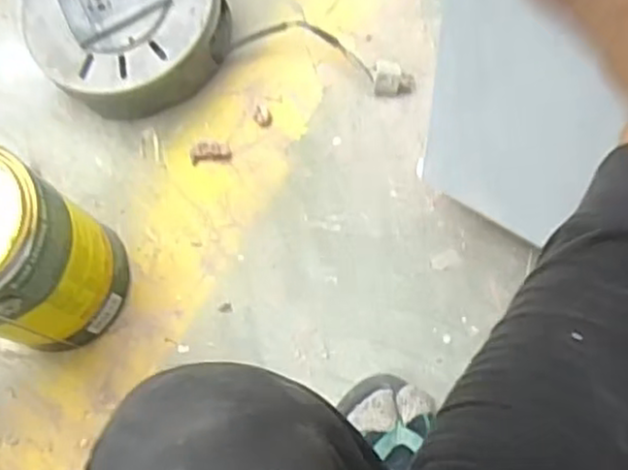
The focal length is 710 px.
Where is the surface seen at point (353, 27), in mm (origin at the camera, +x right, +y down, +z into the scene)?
(48, -239, 873)

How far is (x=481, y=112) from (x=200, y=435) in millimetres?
427

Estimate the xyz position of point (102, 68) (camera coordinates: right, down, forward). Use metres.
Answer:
(-0.234, -0.180, 0.827)

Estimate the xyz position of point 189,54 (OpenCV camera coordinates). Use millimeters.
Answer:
(-136, -194, 820)

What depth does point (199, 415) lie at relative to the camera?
0.277m

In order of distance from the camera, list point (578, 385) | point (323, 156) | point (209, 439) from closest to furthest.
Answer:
point (209, 439) → point (578, 385) → point (323, 156)

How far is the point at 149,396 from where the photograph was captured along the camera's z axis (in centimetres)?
29.6

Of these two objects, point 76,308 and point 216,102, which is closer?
point 76,308

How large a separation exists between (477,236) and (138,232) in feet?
1.255

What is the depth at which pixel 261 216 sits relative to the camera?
32.07 inches

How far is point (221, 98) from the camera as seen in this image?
0.864 meters

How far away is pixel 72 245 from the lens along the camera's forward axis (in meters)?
0.695

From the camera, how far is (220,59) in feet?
2.875

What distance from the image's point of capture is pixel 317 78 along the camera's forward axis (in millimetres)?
854

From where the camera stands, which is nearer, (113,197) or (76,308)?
(76,308)

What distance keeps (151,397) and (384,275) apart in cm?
49.7

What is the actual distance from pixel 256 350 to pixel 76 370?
0.675 ft

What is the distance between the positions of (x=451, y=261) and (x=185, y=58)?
1.212 ft

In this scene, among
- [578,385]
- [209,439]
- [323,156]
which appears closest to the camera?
[209,439]

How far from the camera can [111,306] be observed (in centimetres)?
78.1

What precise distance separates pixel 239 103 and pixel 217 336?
27.7cm

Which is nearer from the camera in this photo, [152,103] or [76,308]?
[76,308]

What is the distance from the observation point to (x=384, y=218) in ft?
2.600
